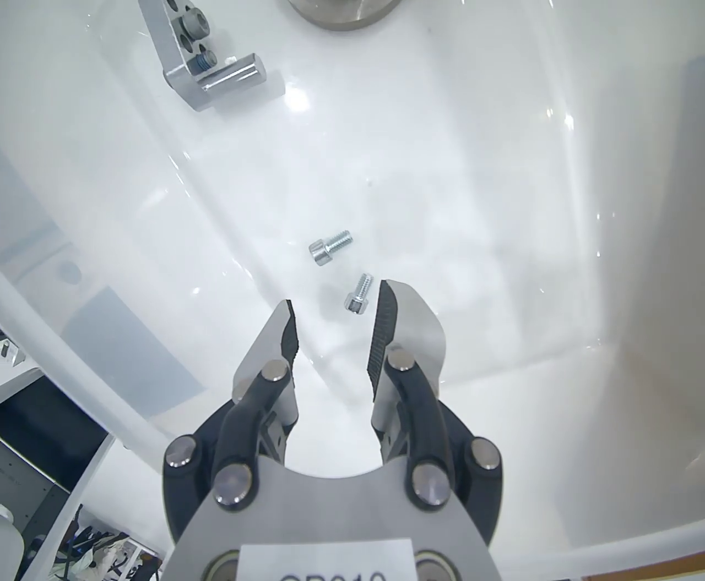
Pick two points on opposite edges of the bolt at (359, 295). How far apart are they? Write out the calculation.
True span ≈ 2.6 cm
Opposite edges: (352, 311), (370, 274)
Span in the image = √((370 − 352)² + (311 − 274)²) = 41 px
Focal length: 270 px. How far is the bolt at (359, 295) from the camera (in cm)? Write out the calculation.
Depth = focal length × true span / span in the image = 270 × 2.6 / 41 = 17.1 cm
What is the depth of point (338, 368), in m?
0.199
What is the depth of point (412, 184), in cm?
13.1
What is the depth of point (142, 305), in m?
0.194
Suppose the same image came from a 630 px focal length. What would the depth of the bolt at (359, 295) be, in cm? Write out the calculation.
Depth = focal length × true span / span in the image = 630 × 2.6 / 41 = 40.0 cm
